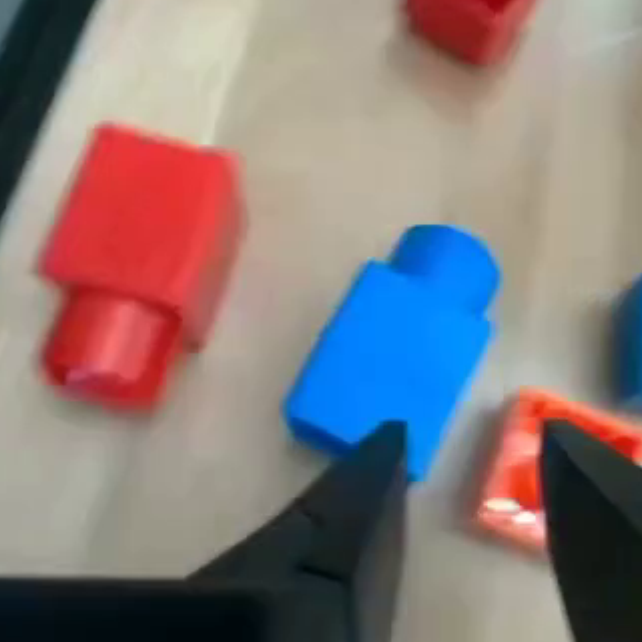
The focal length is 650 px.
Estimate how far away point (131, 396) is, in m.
0.14
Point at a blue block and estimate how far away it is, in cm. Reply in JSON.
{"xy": [392, 360], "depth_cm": 13.7}
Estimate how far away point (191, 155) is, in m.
0.14
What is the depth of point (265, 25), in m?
0.19
